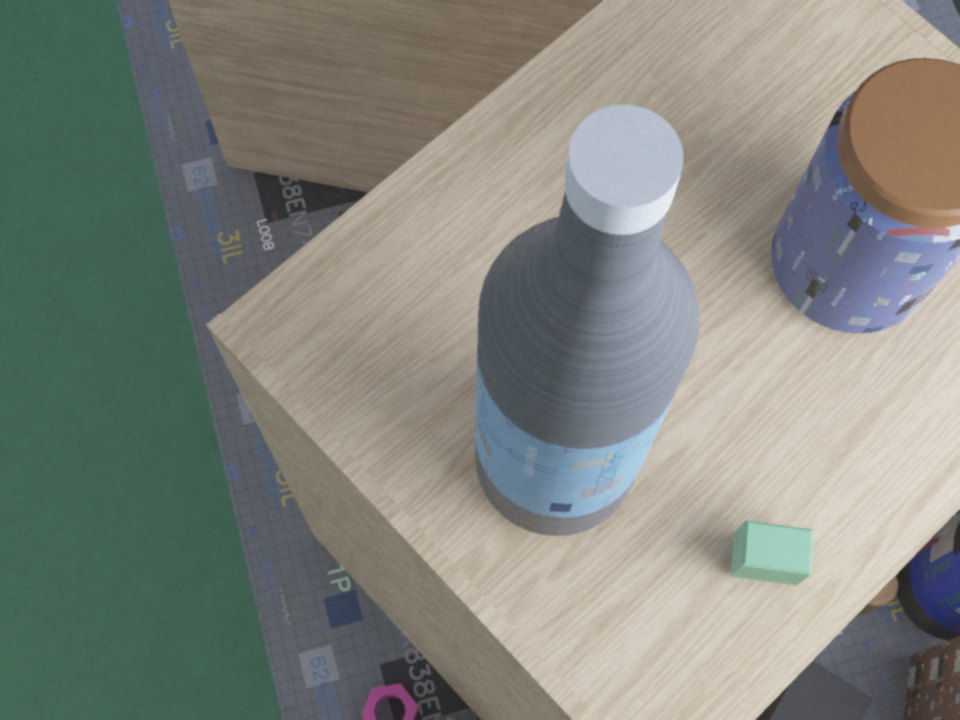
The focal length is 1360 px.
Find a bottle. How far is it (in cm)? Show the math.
Pixel: (585, 332)
Edge pixels: (487, 273), (687, 366)
Size in pixels = sqrt((687 - 487)^2 + (366 - 273)^2) = 221 px
Actual size: about 7.4 cm
Depth = focal length * actual size / size in pixels = 1360 * 7.4 / 221 = 45.5 cm
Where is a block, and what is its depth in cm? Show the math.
Pixel: (772, 553)
Edge pixels: (733, 547), (811, 558)
Size in pixels = sqrt((811 - 733)^2 + (558 - 547)^2) = 79 px
Actual size: about 3.4 cm
Depth = focal length * actual size / size in pixels = 1360 * 3.4 / 79 = 58.5 cm
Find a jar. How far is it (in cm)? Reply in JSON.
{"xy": [877, 202], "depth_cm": 54.7}
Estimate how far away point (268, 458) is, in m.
1.143
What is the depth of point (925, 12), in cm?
129.4
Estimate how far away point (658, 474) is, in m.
0.638
